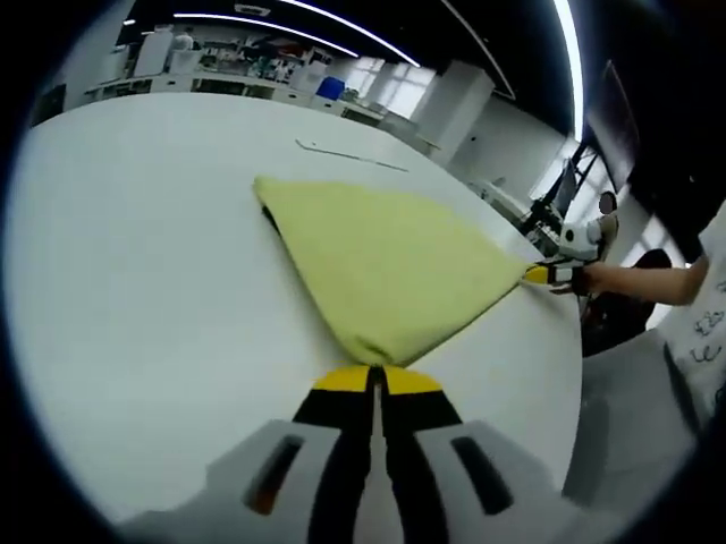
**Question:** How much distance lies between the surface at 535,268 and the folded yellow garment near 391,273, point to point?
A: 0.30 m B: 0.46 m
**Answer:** A

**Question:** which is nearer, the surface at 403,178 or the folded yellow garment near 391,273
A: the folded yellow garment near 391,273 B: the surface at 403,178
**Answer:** A

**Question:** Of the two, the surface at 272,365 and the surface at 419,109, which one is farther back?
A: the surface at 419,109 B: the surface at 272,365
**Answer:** A

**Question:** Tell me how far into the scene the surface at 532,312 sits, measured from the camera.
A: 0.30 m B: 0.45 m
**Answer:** A

